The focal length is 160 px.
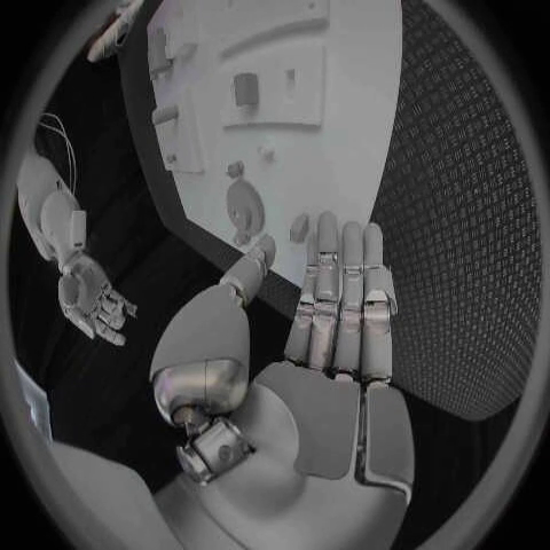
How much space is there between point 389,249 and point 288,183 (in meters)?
0.107

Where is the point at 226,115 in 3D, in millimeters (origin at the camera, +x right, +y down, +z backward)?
(-52, -134, -124)

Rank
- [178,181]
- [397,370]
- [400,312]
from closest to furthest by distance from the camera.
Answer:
[400,312], [397,370], [178,181]

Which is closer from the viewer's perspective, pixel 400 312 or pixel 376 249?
pixel 376 249

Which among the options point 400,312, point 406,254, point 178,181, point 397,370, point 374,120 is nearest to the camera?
point 374,120

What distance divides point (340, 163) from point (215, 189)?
0.181m

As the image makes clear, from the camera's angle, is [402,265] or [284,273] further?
[284,273]

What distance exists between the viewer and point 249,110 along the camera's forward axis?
0.109m

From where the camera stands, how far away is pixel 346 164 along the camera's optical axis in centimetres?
10.1

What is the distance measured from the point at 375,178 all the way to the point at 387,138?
0.026 meters

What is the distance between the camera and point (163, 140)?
7.84 inches

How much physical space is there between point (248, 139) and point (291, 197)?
0.068 metres

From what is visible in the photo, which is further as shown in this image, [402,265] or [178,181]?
[178,181]

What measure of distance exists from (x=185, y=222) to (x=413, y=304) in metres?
0.488

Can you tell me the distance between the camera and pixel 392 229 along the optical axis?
10.6cm

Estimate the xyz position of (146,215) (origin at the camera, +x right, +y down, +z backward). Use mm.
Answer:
(-1100, -407, -1007)

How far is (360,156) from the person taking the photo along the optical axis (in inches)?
3.61

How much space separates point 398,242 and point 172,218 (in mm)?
569

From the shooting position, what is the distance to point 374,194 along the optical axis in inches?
3.95

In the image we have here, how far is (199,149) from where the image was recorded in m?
0.177

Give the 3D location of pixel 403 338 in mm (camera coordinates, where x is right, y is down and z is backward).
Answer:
(158, 62, -147)

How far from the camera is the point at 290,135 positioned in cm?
11.3

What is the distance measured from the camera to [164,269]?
1055mm
